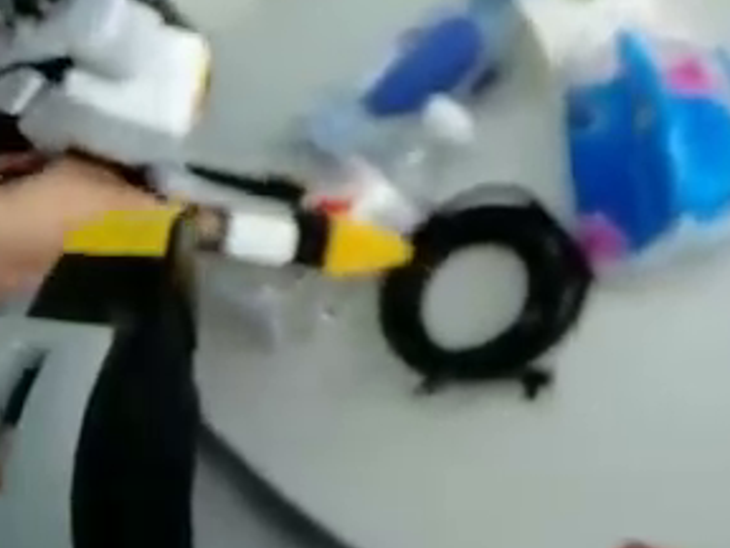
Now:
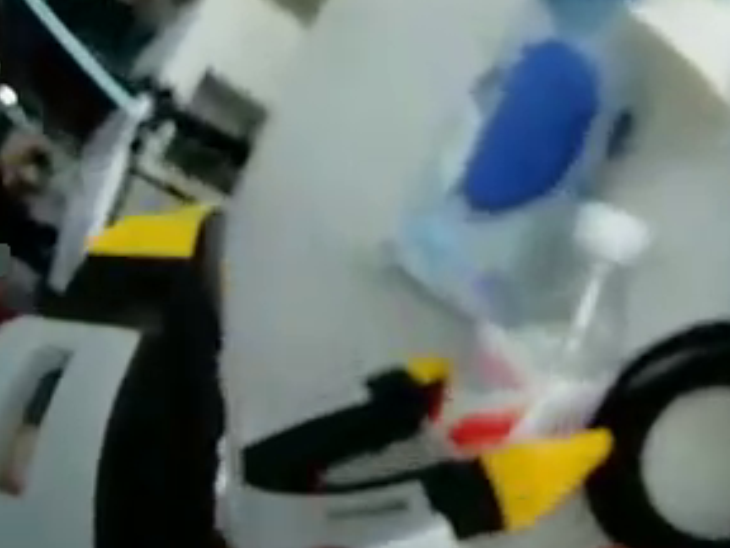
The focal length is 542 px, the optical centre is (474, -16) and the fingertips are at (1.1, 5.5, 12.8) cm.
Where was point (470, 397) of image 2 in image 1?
[328, 185]
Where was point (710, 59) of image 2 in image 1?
[547, 32]
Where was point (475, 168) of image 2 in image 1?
[378, 87]
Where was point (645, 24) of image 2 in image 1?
[522, 14]
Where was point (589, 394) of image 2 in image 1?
[404, 213]
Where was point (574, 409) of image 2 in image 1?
[391, 212]
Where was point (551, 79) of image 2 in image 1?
[451, 41]
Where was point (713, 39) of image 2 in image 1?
[555, 28]
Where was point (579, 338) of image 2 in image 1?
[405, 171]
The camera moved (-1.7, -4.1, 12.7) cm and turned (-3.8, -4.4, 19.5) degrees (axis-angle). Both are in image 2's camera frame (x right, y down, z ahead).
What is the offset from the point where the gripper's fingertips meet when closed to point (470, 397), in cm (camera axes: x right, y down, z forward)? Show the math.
Same point in image 1: (328, 185)
Lens distortion: too large to triangulate
Estimated depth ≈ 15.5 cm
Right of the camera ≈ -0.2 cm
Down from the camera ≈ 15.0 cm
From the fingertips = (right, down, depth) - fingertips = (-0.2, 15.0, 15.5) - (1.1, 5.5, 12.8) = (-1.3, 9.5, 2.7) cm
Between the fingers? no
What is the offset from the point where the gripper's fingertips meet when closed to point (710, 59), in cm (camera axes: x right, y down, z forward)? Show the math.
Same point in image 1: (547, 32)
Lens distortion: too large to triangulate
Estimated depth ≈ 18.3 cm
Right of the camera ≈ 8.6 cm
Down from the camera ≈ 2.7 cm
From the fingertips = (right, down, depth) - fingertips = (8.6, 2.7, 18.3) - (1.1, 5.5, 12.8) = (7.5, -2.8, 5.5) cm
Between the fingers? no
